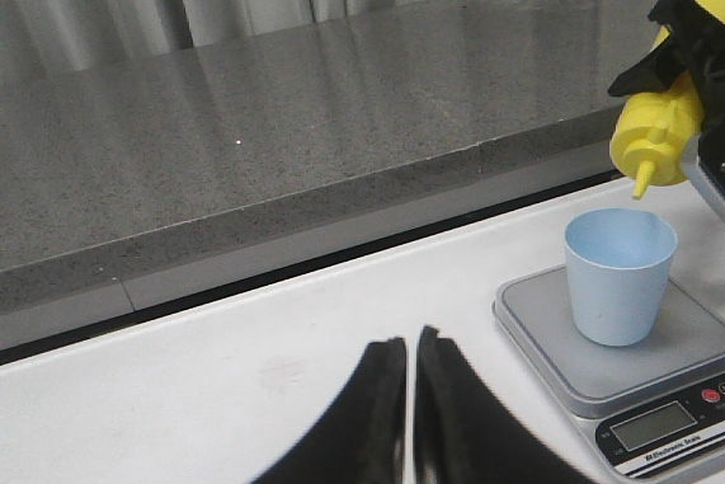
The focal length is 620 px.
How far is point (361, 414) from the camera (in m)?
0.101
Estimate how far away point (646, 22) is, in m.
0.911
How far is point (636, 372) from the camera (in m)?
0.443
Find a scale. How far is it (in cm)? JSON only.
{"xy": [678, 403], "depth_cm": 43.6}
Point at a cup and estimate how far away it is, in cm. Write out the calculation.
Location: (618, 250)
Endpoints: (621, 208), (621, 346)
Apparent size = 346 - 208 = 138 px
True size ~ 10.1 cm
Depth = focal length * true size / apparent size = 620 * 10.1 / 138 = 45.4 cm
